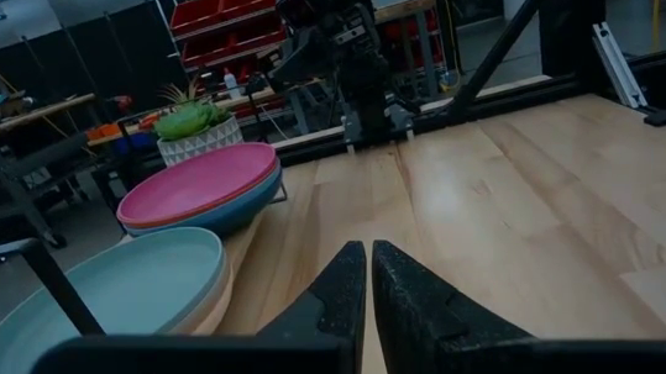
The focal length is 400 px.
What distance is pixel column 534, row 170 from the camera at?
About 47.7 cm.
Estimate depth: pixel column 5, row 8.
411.4 cm.
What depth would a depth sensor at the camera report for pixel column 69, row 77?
Somewhere near 384.4 cm.
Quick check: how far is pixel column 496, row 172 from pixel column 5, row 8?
They're about 537.8 cm apart.
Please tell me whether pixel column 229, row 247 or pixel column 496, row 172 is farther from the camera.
It would be pixel column 496, row 172.
